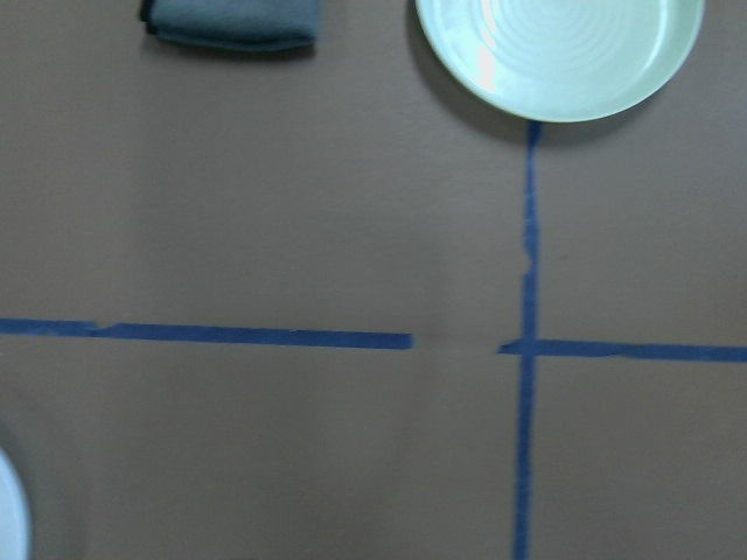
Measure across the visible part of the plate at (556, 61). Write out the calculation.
Actual span ≈ 15.5 cm
Opposite edges: (442, 61), (684, 61)
Span in pixels = 684 - 442 = 242 px
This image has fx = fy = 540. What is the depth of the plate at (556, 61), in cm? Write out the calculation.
Depth = focal length × actual span / span in pixels = 540 × 15.5 / 242 = 34.6 cm
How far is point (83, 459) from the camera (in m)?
0.325
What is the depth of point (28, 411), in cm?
32.7
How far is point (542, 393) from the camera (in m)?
0.334
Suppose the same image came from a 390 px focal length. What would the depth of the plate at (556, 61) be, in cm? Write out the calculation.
Depth = focal length × actual span / span in pixels = 390 × 15.5 / 242 = 25.0 cm
